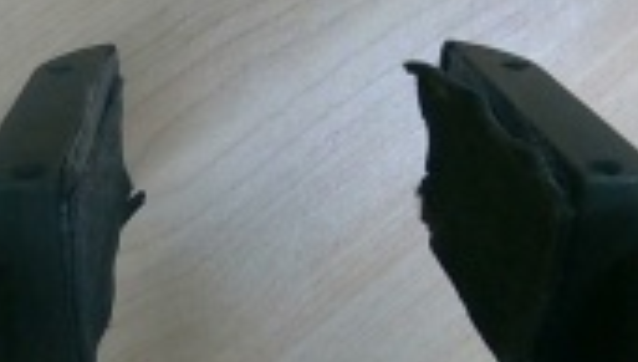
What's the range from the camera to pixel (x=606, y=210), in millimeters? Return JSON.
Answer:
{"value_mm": 81}
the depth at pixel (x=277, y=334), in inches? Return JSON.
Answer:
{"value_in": 6.7}
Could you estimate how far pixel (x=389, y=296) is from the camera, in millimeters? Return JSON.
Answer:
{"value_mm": 178}
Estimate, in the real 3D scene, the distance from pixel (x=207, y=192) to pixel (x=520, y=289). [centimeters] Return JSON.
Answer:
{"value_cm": 8.6}
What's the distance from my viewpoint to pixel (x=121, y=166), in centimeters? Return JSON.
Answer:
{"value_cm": 10.5}
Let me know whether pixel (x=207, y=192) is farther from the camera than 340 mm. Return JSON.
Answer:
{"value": false}
